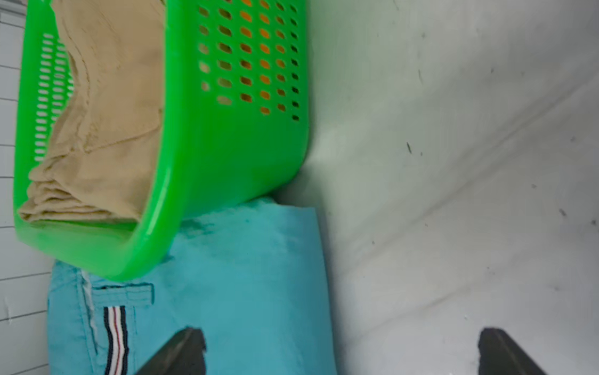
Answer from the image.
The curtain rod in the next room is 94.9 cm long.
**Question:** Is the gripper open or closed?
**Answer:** The gripper is open, with its two dark tips far apart.

**Question:** Can you tell me which is farther away, the light blue pants @ column 240, row 294 or the green basket @ column 240, row 17?
**Answer:** the light blue pants

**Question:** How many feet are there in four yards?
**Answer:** There are 12 feet in four yards.

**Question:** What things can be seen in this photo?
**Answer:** There is a green plastic basket, a folded tan cloth inside it, a teal garment with a striped strip, and two dark gripper tips.

**Question:** Verify: point column 391, row 149 has smaller depth from the camera than point column 462, row 92.
**Answer:** no

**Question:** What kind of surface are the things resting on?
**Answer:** A whitish surface with dark marks

**Question:** From where this photo was taken, how far away is point column 547, row 263?
**Answer:** roughly 12.0 centimetres

**Question:** Find the distance between point column 54, row 81 and the camera.
**Answer:** roughly 39.3 centimetres

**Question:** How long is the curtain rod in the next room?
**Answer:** The curtain rod is 94.9 cm long.

